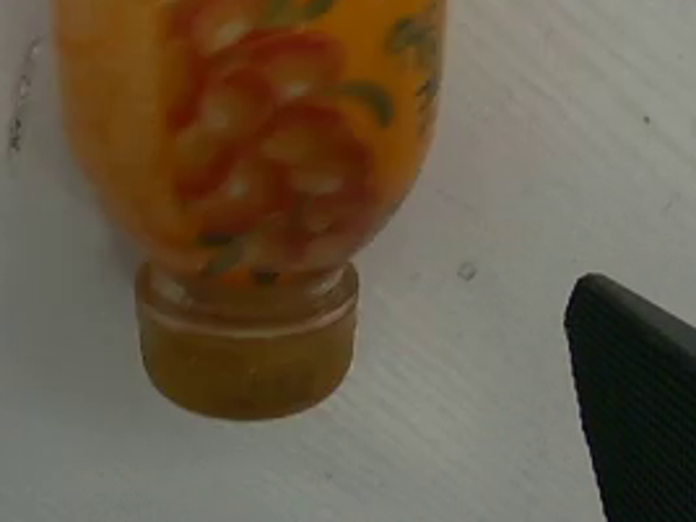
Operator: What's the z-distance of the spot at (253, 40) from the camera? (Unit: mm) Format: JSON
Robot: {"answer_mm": 138}
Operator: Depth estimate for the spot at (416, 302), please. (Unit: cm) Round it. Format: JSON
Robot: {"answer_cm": 22}
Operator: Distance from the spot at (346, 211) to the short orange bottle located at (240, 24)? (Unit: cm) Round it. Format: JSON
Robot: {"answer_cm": 3}
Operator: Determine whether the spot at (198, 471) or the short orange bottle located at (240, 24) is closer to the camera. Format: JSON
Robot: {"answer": "short orange bottle located at (240, 24)"}
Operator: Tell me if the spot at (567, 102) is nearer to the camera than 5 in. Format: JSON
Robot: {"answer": false}
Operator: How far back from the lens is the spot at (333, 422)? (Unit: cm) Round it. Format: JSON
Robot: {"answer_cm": 22}
